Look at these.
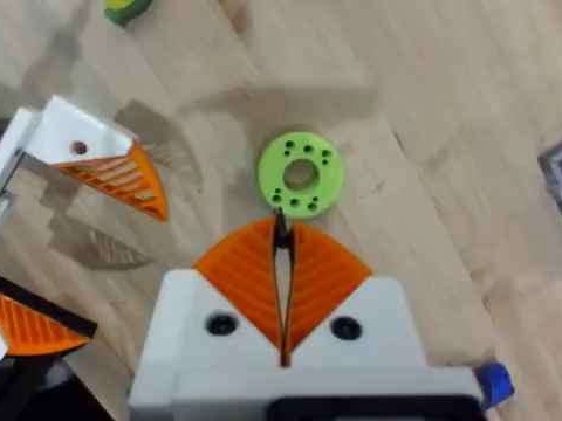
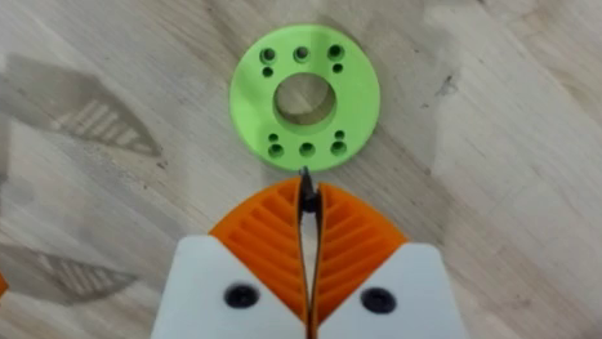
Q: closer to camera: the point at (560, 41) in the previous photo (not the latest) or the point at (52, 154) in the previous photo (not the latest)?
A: Closer: the point at (52, 154) in the previous photo (not the latest)
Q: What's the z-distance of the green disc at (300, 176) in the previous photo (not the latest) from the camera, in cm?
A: Maybe 45.5 cm.
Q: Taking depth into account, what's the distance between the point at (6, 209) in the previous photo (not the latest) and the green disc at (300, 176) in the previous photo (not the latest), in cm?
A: Around 26.8 cm.
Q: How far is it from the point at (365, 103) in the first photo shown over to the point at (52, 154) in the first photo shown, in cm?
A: 30.7 cm or so.
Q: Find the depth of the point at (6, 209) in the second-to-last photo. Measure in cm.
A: Approximately 29.5 cm.
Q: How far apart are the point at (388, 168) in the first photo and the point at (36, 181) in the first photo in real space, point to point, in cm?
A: About 36.9 cm.
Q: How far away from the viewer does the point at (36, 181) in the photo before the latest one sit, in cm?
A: About 43.3 cm.
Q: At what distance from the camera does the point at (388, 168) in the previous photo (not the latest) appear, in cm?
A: Roughly 46.8 cm from the viewpoint.
